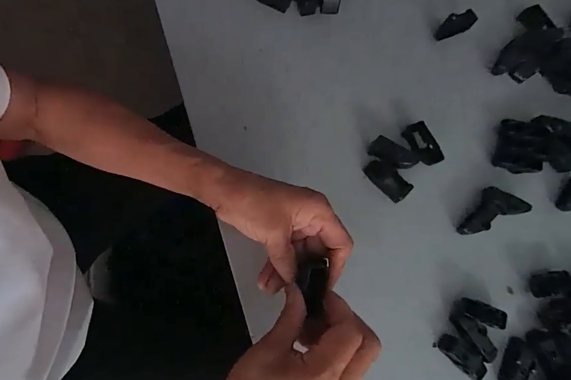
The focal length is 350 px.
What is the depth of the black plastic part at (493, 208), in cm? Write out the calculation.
Endpoints: (457, 232), (525, 201)
Actual size ~ 7.9 cm
Apparent size = sqrt((525 - 457)**2 + (232 - 201)**2) = 75 px
Depth = focal length * actual size / apparent size = 350 * 7.9 / 75 = 36.9 cm
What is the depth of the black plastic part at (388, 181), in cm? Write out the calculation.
Endpoints: (368, 162), (406, 196)
Actual size ~ 5.5 cm
Apparent size = sqrt((406 - 368)**2 + (196 - 162)**2) = 51 px
Depth = focal length * actual size / apparent size = 350 * 5.5 / 51 = 37.7 cm
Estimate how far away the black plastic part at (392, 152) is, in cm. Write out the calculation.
Endpoints: (370, 142), (415, 165)
Actual size ~ 5.4 cm
Apparent size = sqrt((415 - 370)**2 + (165 - 142)**2) = 51 px
Depth = focal length * actual size / apparent size = 350 * 5.4 / 51 = 37.1 cm
